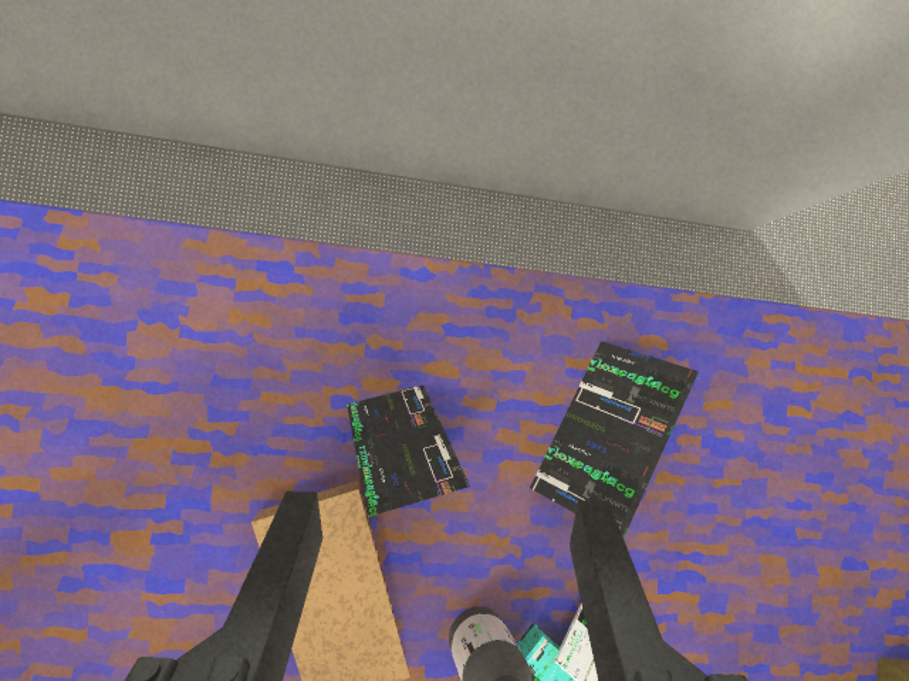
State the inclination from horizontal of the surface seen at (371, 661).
12°
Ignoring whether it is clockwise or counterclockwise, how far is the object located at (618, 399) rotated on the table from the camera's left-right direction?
62°
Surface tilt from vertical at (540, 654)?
89°
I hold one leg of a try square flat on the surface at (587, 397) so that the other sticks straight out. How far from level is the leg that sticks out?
43°
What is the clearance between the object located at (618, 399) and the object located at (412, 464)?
0.086m
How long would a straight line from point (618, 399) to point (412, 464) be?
0.204m
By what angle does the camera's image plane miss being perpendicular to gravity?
11°
